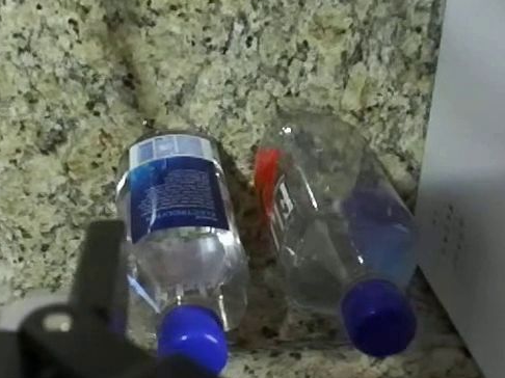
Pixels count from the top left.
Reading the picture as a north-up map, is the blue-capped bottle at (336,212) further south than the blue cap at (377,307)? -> no
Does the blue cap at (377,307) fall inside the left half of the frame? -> no
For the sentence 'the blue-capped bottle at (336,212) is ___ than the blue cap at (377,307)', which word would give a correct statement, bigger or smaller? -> bigger
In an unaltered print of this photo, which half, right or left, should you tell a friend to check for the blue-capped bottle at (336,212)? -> right
